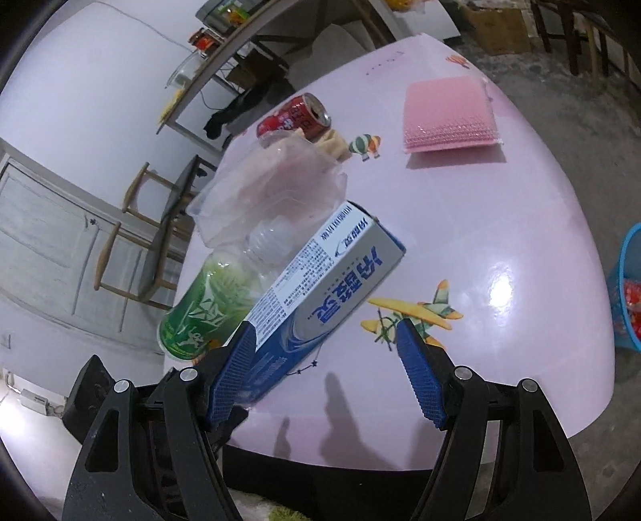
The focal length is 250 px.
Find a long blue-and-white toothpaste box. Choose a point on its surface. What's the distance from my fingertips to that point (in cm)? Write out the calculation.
Where the fingertips would meet: pixel (328, 332), depth ≈ 12.9 cm
Long blue-and-white toothpaste box: pixel (352, 252), depth ≈ 14.9 cm
Forward = object depth − fingertip depth = 14.9 − 12.9 = 2.0 cm
Right of the fingertips ≈ 1.5 cm
Down from the fingertips ≈ -4.4 cm
Total distance = √(forward² + right² + down²) = √(2.0² + 1.5² + (-4.4)²) = 5.1 cm
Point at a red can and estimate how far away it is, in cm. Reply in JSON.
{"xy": [303, 111], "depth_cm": 26.8}
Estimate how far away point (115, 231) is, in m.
1.081
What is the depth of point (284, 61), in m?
1.059
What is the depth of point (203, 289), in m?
0.213
